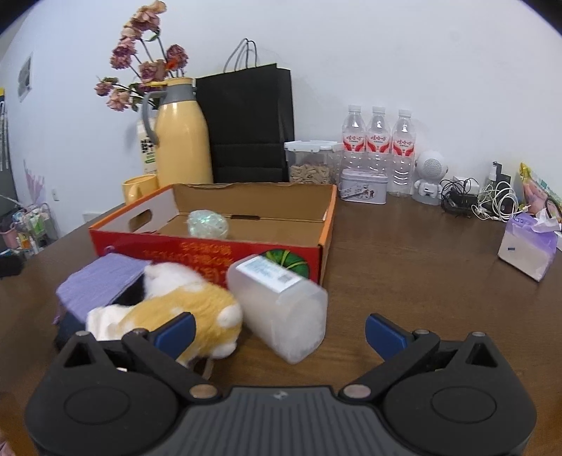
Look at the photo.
Q: How far is the translucent plastic container near (281, 305) from me, looking through this camera (cm)? Number only.
A: 18.2
Q: What's the depth to the plush toy near (175, 301) (cm)? Number only.
A: 18.3
Q: is the spot at pixel (320, 423) closer than 9.4 centimetres to the camera
Answer yes or no.
A: yes
Q: Which object, the spot at pixel (225, 308) or the spot at pixel (386, 100), has more distance to the camera?
A: spot at pixel (386, 100)
Q: Identify the one closer to the camera: the spot at pixel (157, 256) or the spot at pixel (381, 72).
A: spot at pixel (157, 256)
Q: Estimate how far from the lens the spot at pixel (285, 216) is. In cm, please. Number only.
A: 47.1
Q: Can you tell how far the spot at pixel (293, 33) is from the camera (cm)? Number only.
A: 52.1
